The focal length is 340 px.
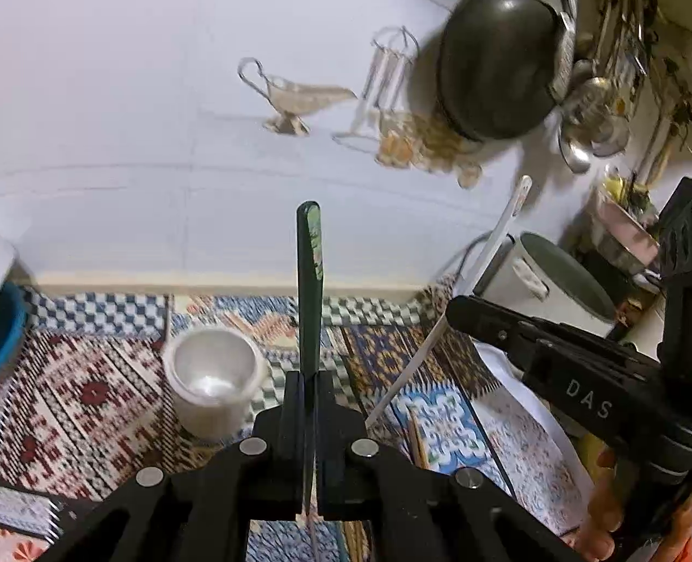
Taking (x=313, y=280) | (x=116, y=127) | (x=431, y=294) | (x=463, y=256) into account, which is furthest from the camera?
(x=463, y=256)

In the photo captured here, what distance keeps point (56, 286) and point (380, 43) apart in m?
0.492

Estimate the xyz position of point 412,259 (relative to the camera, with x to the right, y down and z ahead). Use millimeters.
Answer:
(108, -35, 538)

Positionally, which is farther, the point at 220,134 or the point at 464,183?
the point at 464,183

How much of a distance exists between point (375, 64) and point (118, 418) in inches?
18.48

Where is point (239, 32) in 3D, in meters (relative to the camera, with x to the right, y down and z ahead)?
(-0.094, -0.242, 0.245)

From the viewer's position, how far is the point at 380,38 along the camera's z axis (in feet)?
0.961

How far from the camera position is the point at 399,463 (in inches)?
2.80

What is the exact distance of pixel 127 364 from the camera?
1.046ft

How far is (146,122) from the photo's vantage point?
0.877ft

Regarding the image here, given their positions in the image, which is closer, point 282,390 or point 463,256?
point 282,390

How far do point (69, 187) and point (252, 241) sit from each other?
24.3cm

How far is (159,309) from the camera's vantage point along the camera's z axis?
1.256 ft

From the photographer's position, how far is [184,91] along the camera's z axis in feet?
0.867

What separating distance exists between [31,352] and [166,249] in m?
0.228

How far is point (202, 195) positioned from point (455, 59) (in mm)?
317

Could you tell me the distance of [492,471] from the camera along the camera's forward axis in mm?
365

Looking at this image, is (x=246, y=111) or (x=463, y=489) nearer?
(x=463, y=489)

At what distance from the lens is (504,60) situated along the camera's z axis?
10.73 inches

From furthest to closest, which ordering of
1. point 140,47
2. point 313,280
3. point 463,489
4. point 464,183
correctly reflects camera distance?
point 464,183
point 140,47
point 313,280
point 463,489

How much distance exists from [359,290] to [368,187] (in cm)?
17.1

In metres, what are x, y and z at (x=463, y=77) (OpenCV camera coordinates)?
(0.130, -0.216, 0.293)

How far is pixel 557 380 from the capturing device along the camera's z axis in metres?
0.102
